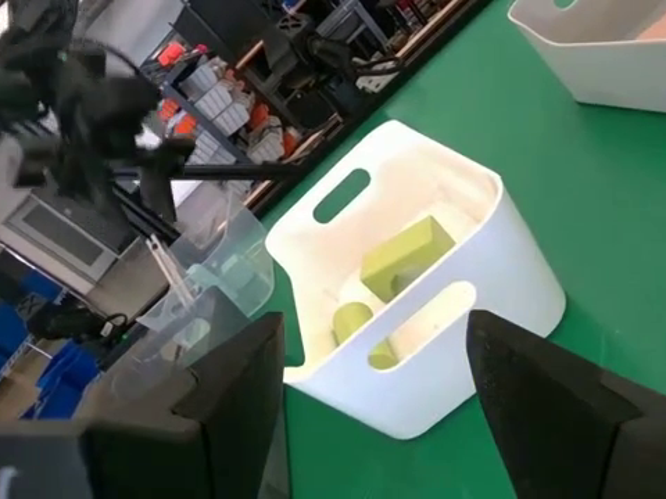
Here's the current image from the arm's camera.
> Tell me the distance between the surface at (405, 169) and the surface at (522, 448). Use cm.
About 28.6 centimeters apart.
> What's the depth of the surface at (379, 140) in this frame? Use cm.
Its depth is about 34.4 centimeters.
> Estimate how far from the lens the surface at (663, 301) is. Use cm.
About 19.6 centimeters.
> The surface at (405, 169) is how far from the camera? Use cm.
Depth: 34.9 centimeters.
